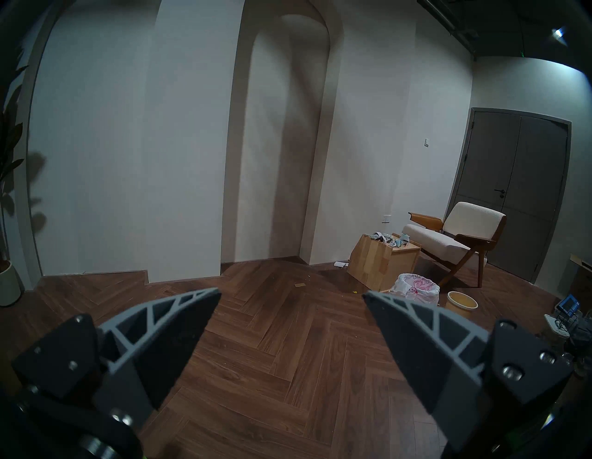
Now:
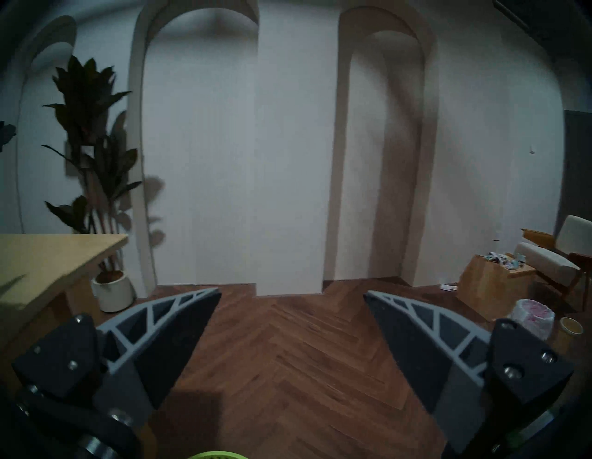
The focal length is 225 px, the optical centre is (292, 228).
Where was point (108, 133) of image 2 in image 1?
[4, 111]
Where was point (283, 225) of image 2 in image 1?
[174, 206]
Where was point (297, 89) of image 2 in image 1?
[192, 61]
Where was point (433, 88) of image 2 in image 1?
[334, 77]
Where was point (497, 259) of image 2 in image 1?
[381, 238]
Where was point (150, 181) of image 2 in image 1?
[32, 158]
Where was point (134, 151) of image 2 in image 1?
[20, 126]
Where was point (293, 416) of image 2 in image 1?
[183, 399]
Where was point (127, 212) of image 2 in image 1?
[10, 194]
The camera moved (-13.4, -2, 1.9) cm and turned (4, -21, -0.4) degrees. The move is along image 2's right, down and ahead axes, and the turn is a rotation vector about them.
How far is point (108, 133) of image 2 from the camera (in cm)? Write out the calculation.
In image 1: (4, 111)
Lens distortion: too large to triangulate
Depth ~ 120.0 cm
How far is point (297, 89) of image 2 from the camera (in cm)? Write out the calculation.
In image 1: (192, 61)
Lens distortion: too large to triangulate
Depth ~ 132.2 cm
